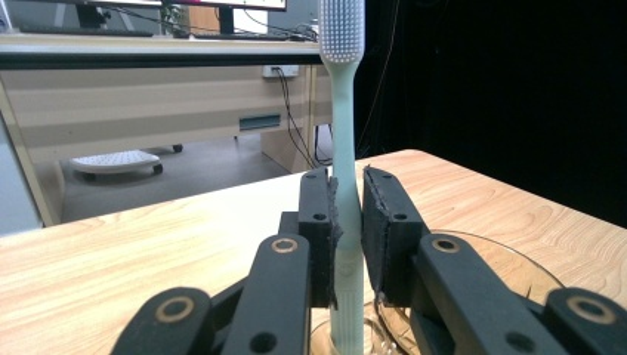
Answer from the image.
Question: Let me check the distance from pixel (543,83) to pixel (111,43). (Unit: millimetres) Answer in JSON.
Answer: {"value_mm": 1421}

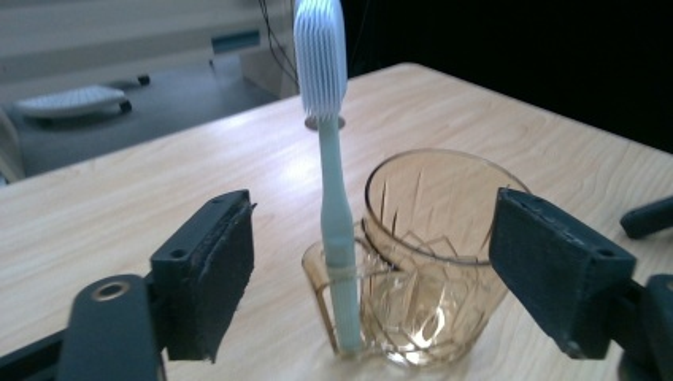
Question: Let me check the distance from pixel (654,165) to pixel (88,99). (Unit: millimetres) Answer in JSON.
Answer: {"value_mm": 2131}

